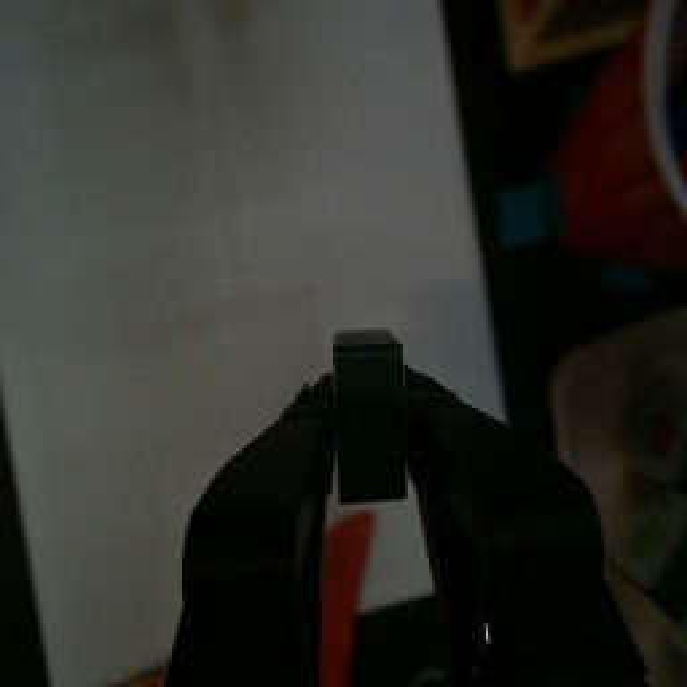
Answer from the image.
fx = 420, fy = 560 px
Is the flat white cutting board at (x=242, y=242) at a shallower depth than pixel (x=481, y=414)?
no

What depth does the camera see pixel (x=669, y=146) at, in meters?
Estimated at 0.130 m.

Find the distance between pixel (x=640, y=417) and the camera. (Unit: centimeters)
About 23.1 cm from the camera.

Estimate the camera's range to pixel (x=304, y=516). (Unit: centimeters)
It's roughly 8.4 cm from the lens.

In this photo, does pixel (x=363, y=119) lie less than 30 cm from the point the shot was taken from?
yes

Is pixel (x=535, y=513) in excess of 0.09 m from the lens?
no

